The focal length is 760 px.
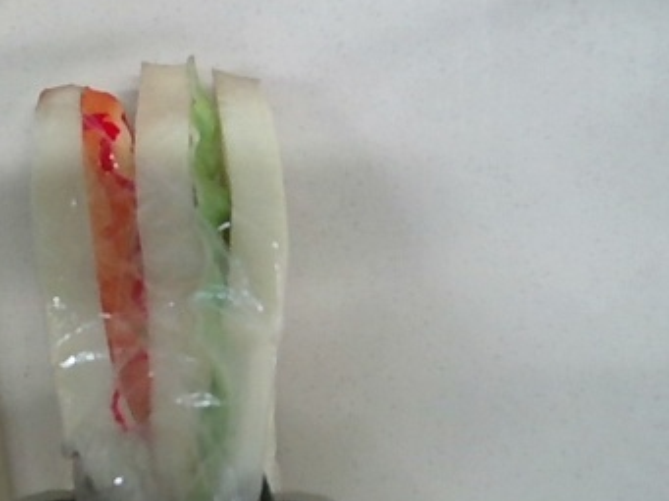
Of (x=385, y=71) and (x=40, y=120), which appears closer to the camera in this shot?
(x=40, y=120)

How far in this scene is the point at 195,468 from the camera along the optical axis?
12.5 cm

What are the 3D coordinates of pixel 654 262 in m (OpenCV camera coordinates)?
(0.079, 0.003, 0.202)

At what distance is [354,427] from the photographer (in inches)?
8.14

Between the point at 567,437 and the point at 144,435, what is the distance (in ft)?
0.410

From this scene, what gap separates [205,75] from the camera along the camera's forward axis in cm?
18.4

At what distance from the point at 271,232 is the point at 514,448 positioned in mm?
98

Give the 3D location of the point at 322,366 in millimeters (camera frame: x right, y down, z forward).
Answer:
(-4, 30, 203)

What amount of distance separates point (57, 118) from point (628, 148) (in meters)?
0.137

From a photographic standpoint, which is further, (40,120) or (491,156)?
(491,156)

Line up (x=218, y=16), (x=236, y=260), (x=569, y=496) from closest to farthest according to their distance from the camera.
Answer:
(x=236, y=260) → (x=218, y=16) → (x=569, y=496)

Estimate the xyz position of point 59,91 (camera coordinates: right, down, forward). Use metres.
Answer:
(-0.063, -0.036, 0.167)

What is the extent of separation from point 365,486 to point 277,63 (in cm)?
11.4

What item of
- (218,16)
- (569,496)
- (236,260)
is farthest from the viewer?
(569,496)

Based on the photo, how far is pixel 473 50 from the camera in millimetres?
188

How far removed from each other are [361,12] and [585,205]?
0.241ft

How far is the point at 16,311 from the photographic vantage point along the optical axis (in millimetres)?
194

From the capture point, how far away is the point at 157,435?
129mm

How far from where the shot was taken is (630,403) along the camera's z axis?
21.0 centimetres

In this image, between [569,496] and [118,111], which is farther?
[569,496]

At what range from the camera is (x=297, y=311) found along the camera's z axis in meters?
0.199

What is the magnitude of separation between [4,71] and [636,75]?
156 millimetres

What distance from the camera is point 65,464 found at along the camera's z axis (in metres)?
0.202
